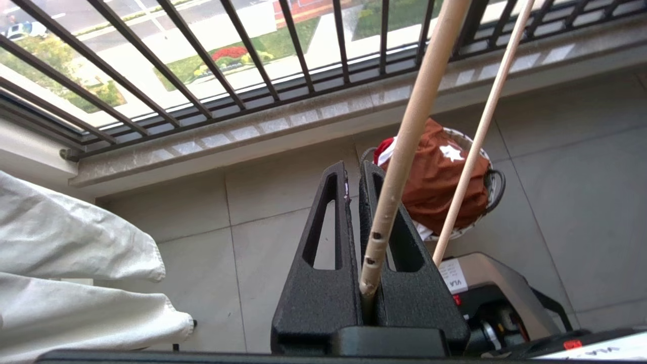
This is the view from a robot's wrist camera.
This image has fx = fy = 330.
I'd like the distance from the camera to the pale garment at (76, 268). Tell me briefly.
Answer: The distance between the lens and the pale garment at (76, 268) is 67.8 cm.
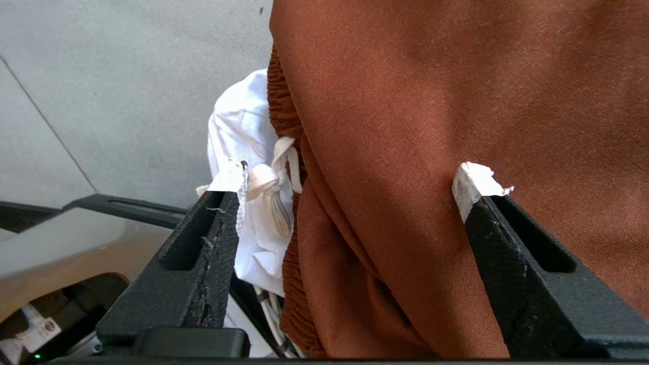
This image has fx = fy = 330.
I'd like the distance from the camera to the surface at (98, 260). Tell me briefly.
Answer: The distance between the lens and the surface at (98, 260) is 35.8 cm.
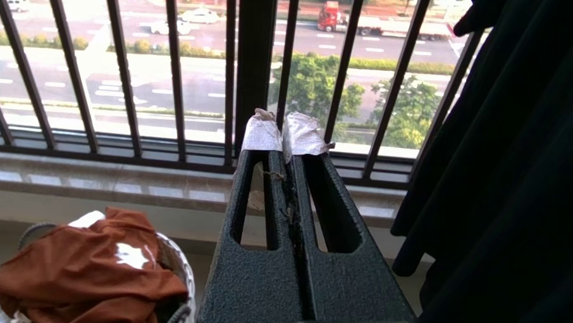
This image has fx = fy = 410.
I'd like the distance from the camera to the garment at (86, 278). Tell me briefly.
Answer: The distance between the lens and the garment at (86, 278) is 73.4 cm.
